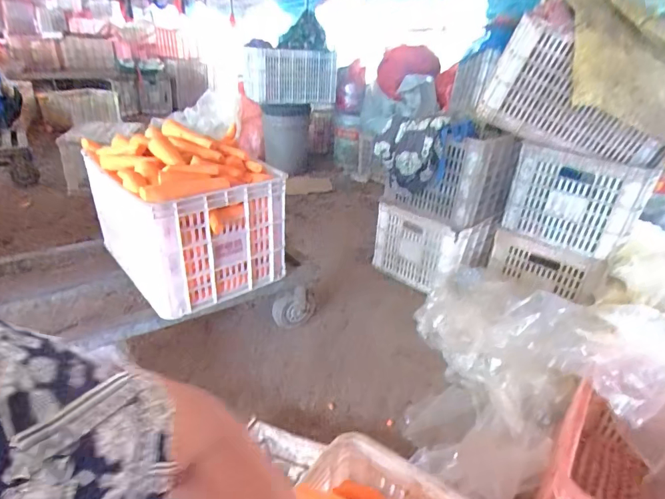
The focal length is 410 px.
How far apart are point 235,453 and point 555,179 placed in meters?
1.110

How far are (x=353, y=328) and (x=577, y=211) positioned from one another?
28.72 inches

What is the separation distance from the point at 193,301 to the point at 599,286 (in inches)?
42.64

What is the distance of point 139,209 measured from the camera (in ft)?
2.786

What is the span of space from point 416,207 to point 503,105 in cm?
39.8

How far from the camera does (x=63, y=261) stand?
1.178 meters

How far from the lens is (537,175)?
1.157 m

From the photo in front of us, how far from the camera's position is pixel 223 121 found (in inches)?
98.62

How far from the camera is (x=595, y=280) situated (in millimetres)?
1158

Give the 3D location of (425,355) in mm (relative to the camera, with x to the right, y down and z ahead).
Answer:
(265, 302, 1182)

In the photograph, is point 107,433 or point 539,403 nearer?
point 107,433

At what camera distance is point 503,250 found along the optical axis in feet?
4.296

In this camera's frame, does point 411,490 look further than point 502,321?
No

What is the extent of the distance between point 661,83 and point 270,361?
1182 millimetres

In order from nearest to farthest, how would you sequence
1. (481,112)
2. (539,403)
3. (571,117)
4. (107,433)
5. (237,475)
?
1. (107,433)
2. (237,475)
3. (539,403)
4. (571,117)
5. (481,112)

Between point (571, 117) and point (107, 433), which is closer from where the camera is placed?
point (107, 433)

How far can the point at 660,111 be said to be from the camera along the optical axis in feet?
2.983

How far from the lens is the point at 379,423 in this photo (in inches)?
38.39

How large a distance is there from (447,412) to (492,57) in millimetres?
1184

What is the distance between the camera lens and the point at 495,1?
1934mm

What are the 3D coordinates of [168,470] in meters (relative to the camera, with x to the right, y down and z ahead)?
(-0.121, 0.162, 0.304)

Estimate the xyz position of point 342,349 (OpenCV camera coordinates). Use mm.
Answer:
(30, 308, 1266)

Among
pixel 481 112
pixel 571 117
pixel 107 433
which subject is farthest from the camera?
pixel 481 112
